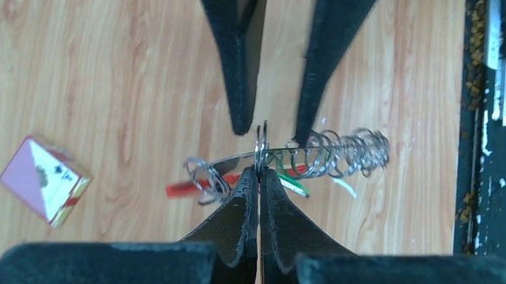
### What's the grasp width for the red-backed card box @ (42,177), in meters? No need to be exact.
Maybe 0.09 meters.

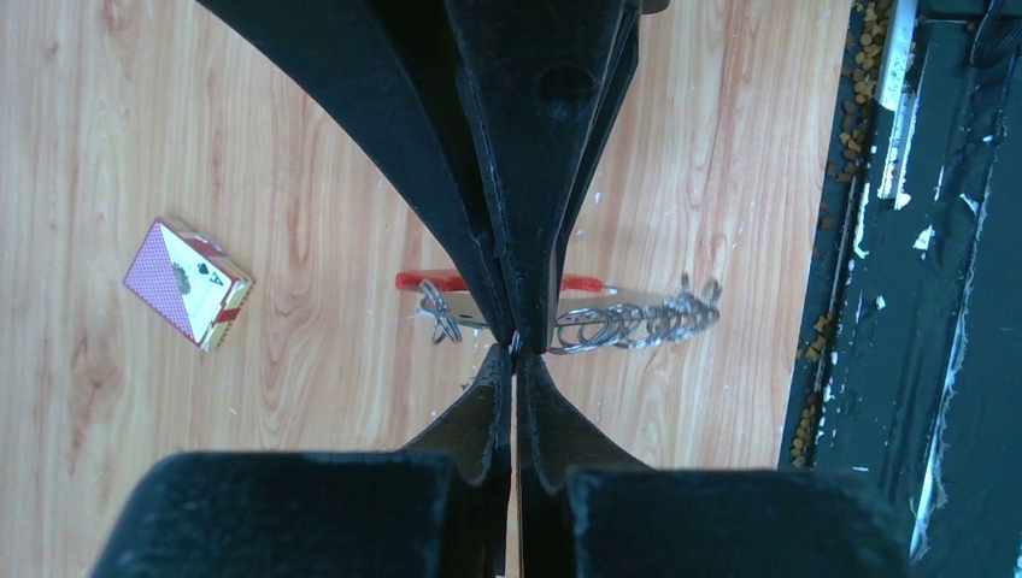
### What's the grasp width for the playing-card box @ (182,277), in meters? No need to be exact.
Maybe 0.09 meters.

